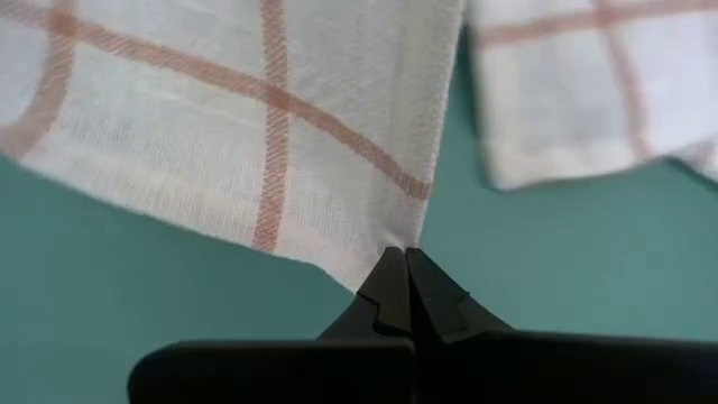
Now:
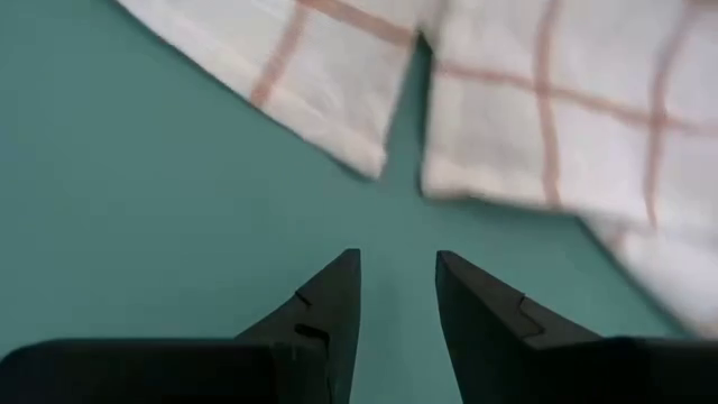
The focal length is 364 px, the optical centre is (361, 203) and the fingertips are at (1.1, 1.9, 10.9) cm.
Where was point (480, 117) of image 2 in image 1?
[541, 81]
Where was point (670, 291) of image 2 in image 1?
out of view
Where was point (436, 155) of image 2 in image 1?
[498, 145]
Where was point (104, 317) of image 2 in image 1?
out of view
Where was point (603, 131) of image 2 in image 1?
[682, 39]
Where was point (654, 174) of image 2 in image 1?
out of view
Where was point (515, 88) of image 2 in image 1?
[574, 30]
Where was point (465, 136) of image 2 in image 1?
[527, 112]
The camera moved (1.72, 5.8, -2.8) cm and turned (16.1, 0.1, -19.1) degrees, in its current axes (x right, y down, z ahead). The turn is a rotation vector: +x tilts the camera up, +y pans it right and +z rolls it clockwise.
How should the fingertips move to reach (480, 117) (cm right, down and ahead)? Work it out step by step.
Match in image 1: (541, 81)
Lens distortion: small
With the camera's turn undone = (541, 81) rotated by (-16.1, -0.1, 19.1) degrees = (547, 248)
Parallax in y = 248 − 117 = 131 px
Pixels from centre = 248 − 203 = 45 px
Depth = (focal length × move down − pixels from centre × move ahead) / parallax = (364 × 5.8 − 45 × (-2.8)) / 131 = (2111.2 − (-126)) / 131 = 2237.2 / 131 = 17.1 cm
Right of the camera = (x − centre x) × depth / focal length = (480 − 361) × 17.1 / 364 = 5.6 cm
Down from the camera = (y − centre y) × depth / focal length = (117 − 203) × 17.1 / 364 = -4.0 cm
From the fingertips = (right, down, depth) − fingertips = (5.6, -4.0, 17.1) − (1.1, 1.9, 10.9) = (4.5, -5.9, 6.2) cm
Between the fingers? no
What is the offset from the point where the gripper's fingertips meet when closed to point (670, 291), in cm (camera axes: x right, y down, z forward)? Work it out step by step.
Match in image 1: out of view, so can't triangulate
Depth by eye ≈ 17.8 cm
Right of the camera ≈ 15.3 cm
Down from the camera ≈ 4.3 cm
From the fingertips = (right, down, depth) − fingertips = (15.3, 4.3, 17.8) − (1.1, 1.9, 10.9) = (14.2, 2.4, 6.9) cm
Between the fingers? no
